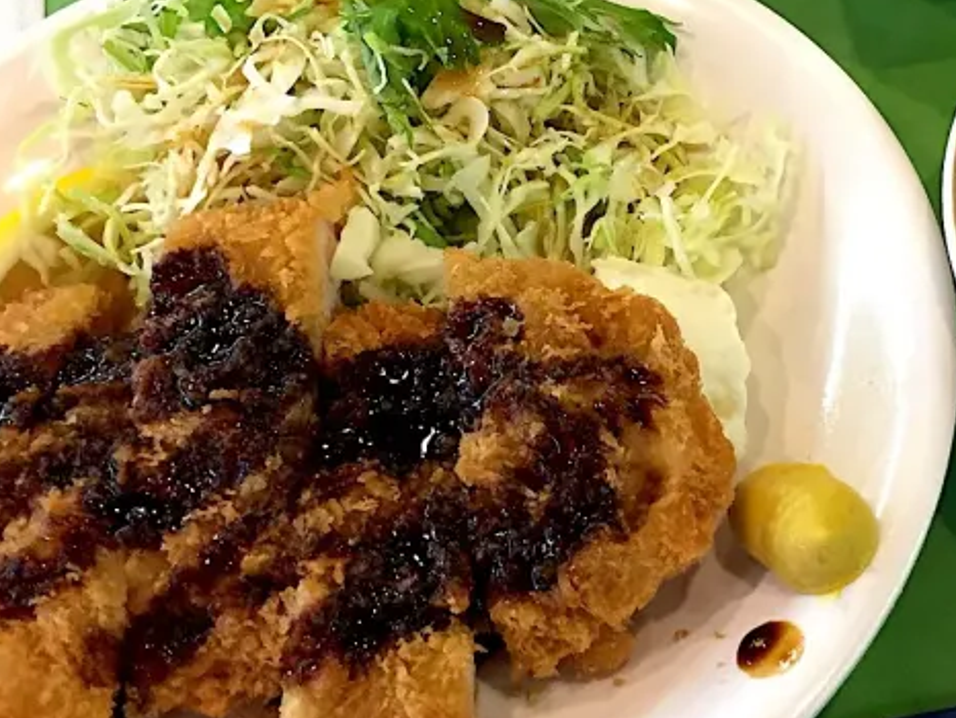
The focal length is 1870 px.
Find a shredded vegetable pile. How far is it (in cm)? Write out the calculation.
Position in the image: (388, 115)
Edges: (62, 78), (788, 158)
Size in the image = sqrt((788 - 62)^2 + (158 - 78)^2) = 730 px
Actual size ≈ 15.6 cm
Distance = focal length * actual size / size in the image = 1870 * 15.6 / 730 = 40.0 cm
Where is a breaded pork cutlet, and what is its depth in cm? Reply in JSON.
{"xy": [154, 517], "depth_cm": 32.8}
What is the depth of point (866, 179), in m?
0.378
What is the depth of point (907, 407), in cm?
34.6
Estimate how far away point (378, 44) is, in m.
0.394
